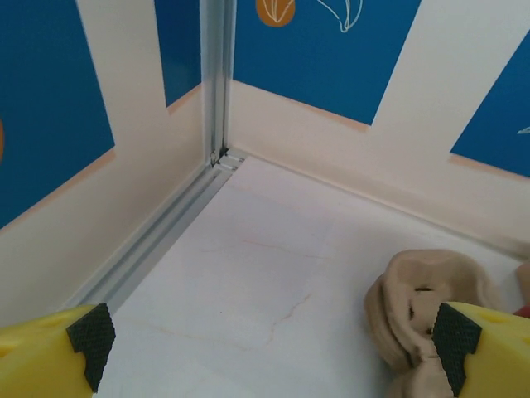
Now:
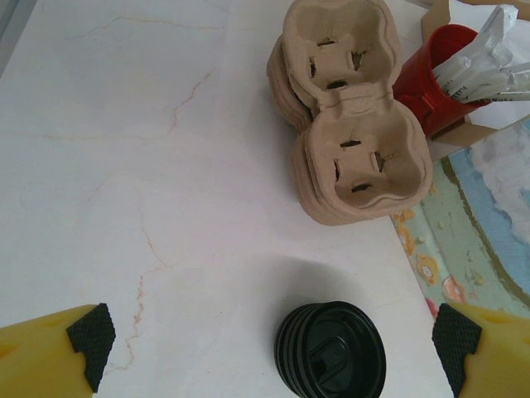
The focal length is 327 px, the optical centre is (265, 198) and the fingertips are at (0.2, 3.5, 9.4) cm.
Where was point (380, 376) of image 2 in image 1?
out of view
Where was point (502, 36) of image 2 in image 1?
out of view
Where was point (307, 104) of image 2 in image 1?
[407, 349]
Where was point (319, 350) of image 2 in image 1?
out of view
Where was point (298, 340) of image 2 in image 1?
out of view
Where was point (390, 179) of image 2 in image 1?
out of view
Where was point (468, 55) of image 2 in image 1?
out of view
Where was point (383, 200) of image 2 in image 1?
out of view
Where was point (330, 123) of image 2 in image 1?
[433, 376]
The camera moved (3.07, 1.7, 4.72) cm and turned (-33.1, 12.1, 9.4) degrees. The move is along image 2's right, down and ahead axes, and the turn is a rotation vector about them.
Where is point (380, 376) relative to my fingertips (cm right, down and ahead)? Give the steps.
Match in image 1: out of view, so can't triangulate
Estimated depth ≈ 29.2 cm
Right of the camera ≈ 10.4 cm
Down from the camera ≈ 16.0 cm
Offset = (right, down, depth) - fingertips = (10.4, 16.0, 29.2) - (0.2, 3.5, 9.4) = (10.2, 12.5, 19.8) cm
If I closed now, would that point be between the fingertips? no
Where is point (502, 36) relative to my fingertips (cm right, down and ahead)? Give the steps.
Match in image 1: out of view, so can't triangulate
Estimated depth ≈ 22.4 cm
Right of the camera ≈ 16.4 cm
Down from the camera ≈ -11.3 cm
Offset = (right, down, depth) - fingertips = (16.4, -11.3, 22.4) - (0.2, 3.5, 9.4) = (16.2, -14.8, 13.0) cm
If I closed now, would that point be between the fingertips? no
